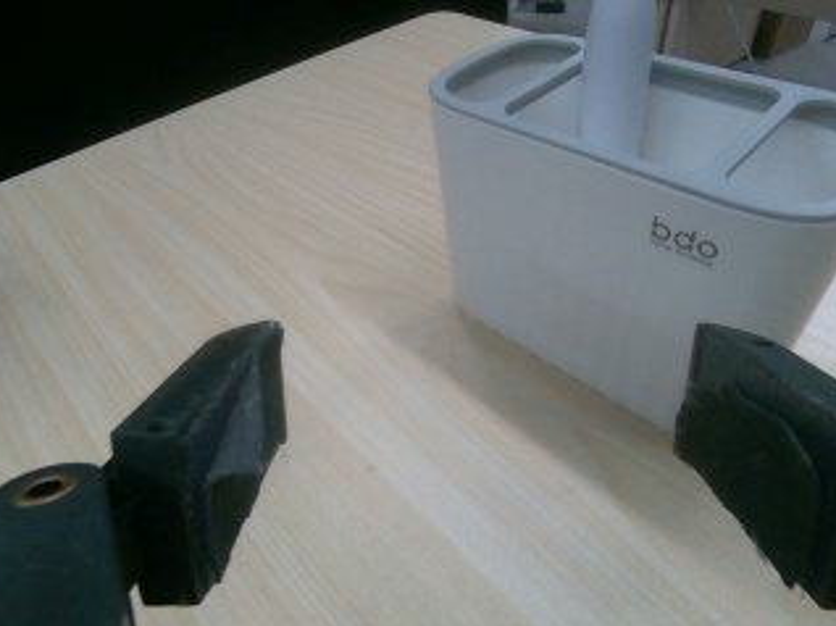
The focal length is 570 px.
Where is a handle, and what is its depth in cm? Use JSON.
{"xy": [621, 64], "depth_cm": 19.7}
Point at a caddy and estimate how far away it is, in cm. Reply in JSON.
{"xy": [666, 222], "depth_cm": 16.6}
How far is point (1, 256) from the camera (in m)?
0.358
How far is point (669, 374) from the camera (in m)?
0.204
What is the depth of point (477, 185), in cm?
21.7
